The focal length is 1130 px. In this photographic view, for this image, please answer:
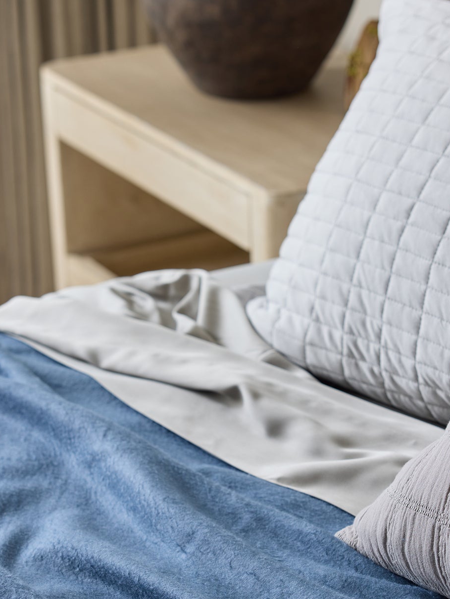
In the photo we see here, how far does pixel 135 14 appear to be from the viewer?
2509mm

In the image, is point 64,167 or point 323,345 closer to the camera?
point 323,345

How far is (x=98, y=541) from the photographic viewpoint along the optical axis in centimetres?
79

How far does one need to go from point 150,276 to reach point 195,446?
0.36 meters

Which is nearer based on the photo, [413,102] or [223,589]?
[223,589]

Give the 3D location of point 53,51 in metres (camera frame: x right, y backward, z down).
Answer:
(-0.36, -2.45, -0.53)

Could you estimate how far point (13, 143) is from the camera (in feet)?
8.02

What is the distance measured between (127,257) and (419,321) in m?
1.29

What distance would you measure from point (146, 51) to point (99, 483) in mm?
1413

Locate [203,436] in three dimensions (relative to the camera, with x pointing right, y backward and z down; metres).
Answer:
(-0.02, -0.96, 0.12)

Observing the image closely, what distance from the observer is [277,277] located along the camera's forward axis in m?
1.06

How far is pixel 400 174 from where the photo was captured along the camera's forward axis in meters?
0.95

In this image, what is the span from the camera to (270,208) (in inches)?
61.3

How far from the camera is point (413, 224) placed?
36.6 inches

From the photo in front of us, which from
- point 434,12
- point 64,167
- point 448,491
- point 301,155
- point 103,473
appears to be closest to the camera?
point 448,491

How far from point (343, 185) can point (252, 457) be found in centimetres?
25

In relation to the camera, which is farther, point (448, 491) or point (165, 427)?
point (165, 427)

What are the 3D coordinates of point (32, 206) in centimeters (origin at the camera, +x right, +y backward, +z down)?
(-42, -253, -20)

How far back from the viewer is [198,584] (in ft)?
2.46

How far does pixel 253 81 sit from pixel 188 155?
0.21 meters

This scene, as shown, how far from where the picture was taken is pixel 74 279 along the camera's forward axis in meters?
2.12

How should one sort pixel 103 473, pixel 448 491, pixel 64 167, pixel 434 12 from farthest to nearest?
pixel 64 167, pixel 434 12, pixel 103 473, pixel 448 491

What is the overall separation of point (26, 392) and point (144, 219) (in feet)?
4.00
